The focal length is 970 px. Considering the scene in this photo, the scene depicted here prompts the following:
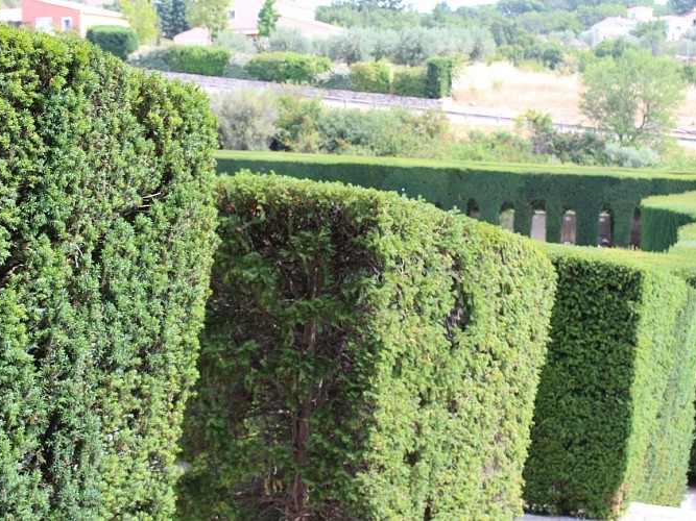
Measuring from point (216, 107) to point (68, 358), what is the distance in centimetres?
3404

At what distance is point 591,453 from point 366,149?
92.7 feet

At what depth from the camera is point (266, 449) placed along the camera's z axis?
4.61m

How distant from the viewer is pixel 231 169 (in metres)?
26.9

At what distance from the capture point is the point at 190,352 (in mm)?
4118

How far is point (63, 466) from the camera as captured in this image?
333 cm

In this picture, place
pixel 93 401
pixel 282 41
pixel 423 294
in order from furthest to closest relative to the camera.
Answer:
pixel 282 41 → pixel 423 294 → pixel 93 401

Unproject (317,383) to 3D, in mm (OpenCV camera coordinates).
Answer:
(-142, 580, 4531)

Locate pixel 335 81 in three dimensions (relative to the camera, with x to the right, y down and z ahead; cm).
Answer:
(-70, -1007, 5437)

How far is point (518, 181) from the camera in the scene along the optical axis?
76.9ft

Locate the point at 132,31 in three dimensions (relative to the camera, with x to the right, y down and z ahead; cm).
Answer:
(-1377, -1460, 6155)

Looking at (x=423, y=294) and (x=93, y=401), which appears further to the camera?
(x=423, y=294)

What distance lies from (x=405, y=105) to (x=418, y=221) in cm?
4357

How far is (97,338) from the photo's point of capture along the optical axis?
3.42 meters

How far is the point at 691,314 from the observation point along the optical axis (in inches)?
353

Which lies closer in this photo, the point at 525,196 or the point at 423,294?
the point at 423,294

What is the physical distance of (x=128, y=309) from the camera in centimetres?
360

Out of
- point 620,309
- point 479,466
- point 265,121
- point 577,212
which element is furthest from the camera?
point 265,121

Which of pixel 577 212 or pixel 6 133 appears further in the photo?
pixel 577 212

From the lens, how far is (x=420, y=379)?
15.3ft

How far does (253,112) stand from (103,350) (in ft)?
109

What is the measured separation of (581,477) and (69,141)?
5.55 m

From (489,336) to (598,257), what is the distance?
2.36 m
